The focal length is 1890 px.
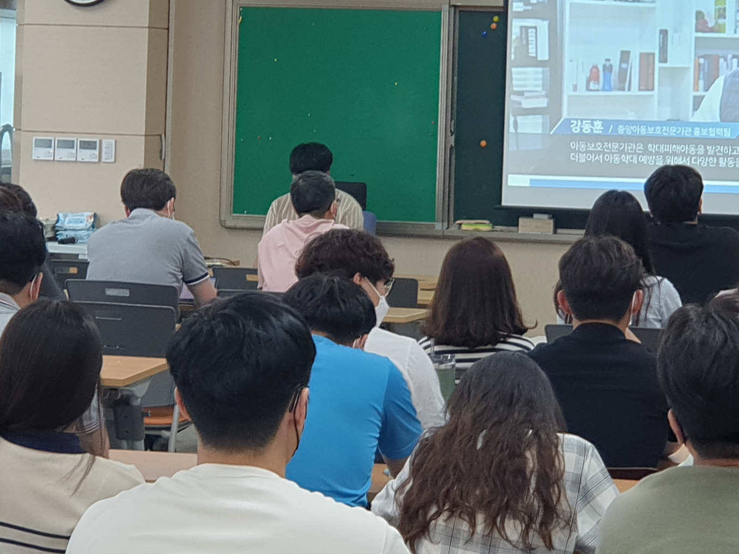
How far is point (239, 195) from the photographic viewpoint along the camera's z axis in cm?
1135

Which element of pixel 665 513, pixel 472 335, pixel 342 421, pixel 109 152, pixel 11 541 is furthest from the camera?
pixel 109 152

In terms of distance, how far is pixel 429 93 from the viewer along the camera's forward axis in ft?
36.1

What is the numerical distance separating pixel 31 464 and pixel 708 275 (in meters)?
4.43

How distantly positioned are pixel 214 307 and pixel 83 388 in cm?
81

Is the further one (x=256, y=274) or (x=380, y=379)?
(x=256, y=274)

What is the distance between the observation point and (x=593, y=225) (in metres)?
6.83

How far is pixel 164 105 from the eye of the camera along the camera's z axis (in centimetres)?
1136

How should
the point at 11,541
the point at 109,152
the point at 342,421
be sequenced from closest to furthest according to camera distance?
1. the point at 11,541
2. the point at 342,421
3. the point at 109,152

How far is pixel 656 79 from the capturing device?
10.7 meters

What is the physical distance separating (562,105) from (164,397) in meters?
4.54

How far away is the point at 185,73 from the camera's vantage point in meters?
11.4

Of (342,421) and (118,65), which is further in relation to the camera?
(118,65)

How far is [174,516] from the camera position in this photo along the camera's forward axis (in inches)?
92.0

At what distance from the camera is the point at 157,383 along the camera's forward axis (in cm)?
676

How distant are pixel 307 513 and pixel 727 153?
8648mm

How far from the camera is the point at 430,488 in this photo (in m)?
3.33

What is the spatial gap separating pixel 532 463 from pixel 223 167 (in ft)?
26.9

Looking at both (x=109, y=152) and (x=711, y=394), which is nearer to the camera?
(x=711, y=394)

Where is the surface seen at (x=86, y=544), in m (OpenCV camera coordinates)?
(-0.36, 0.34, 2.40)

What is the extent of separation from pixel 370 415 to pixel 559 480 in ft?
2.66

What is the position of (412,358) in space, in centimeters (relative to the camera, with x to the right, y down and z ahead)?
(11, 20, 469)

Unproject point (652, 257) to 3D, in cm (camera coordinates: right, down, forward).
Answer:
(109, -8, 732)
